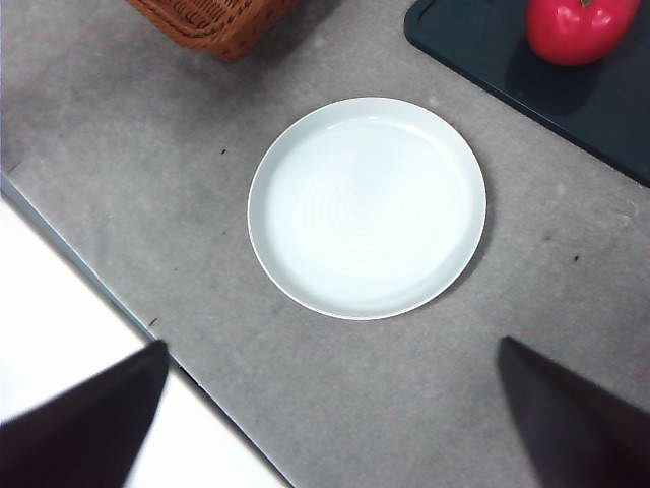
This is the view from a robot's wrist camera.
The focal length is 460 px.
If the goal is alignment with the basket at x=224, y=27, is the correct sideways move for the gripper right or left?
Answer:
Left.
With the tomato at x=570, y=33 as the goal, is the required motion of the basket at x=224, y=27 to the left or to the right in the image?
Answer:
Right.
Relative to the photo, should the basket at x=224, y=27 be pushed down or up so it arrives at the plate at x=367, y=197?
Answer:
Down.
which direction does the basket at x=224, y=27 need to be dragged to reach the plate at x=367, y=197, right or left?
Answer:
Right.
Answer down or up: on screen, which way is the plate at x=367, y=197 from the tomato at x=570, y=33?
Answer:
Down.
